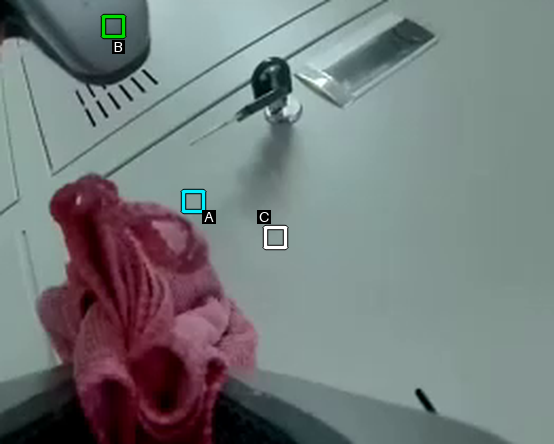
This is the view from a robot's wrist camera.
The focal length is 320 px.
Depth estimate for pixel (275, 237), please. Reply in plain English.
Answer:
5.8 inches from the camera.
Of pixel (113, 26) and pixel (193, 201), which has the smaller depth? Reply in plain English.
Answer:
That would be pixel (113, 26).
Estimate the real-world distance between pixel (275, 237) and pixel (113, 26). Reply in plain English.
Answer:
They're about 4.3 inches apart.
